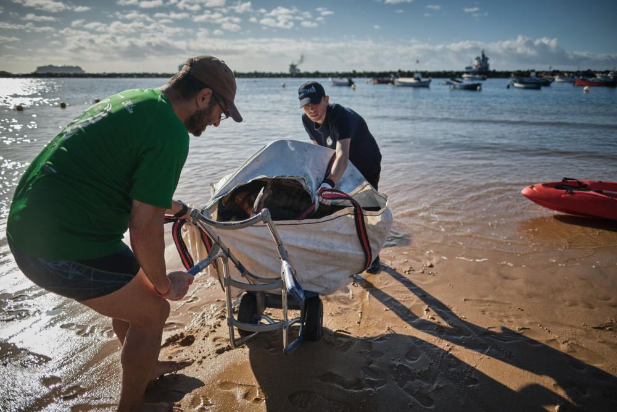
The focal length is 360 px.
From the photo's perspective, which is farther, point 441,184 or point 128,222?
point 441,184

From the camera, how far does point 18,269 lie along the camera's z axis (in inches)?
169

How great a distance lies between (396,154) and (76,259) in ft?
36.2

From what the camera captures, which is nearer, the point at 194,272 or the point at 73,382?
the point at 194,272

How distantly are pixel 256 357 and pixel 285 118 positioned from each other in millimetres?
19544

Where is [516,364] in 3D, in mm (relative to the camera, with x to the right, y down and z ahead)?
(1672, 1273, 2891)

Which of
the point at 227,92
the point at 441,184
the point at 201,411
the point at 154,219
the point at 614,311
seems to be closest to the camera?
the point at 154,219

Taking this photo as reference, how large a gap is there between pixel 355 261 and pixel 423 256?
2496 mm

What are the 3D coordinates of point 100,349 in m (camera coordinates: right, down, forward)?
(-1.77, 1.22, 3.07)

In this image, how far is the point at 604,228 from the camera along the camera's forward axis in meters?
5.72

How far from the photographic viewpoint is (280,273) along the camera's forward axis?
2605mm

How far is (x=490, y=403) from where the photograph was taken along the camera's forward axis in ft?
8.31

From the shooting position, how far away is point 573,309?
11.8 feet

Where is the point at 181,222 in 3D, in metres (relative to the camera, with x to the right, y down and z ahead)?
(-0.95, 0.12, 2.67)

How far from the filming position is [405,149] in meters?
12.6

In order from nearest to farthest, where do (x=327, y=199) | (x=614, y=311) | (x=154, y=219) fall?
(x=154, y=219) < (x=327, y=199) < (x=614, y=311)

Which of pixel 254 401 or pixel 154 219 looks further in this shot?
pixel 254 401

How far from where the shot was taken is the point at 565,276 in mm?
4273

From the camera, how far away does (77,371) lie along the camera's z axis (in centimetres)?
283

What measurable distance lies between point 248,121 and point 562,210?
658 inches

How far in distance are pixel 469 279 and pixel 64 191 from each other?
4.06 meters

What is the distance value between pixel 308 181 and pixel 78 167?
1.74 metres

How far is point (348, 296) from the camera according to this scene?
389 centimetres
